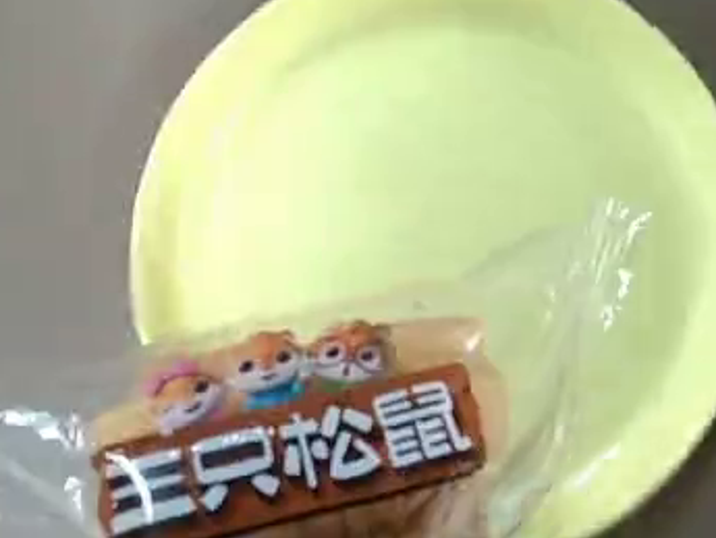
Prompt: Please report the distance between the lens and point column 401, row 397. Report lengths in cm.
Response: 11.5 cm.

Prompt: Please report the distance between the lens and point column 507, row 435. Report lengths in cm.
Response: 23.1 cm.

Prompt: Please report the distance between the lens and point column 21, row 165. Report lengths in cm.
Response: 26.5 cm.

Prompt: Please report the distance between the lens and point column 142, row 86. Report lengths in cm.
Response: 26.5 cm.

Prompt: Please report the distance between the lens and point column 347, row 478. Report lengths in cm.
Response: 11.0 cm.

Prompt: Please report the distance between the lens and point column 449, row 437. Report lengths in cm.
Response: 11.3 cm.

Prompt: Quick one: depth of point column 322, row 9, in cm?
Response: 24.8 cm.

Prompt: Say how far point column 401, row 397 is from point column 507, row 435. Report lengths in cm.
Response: 12.5 cm.

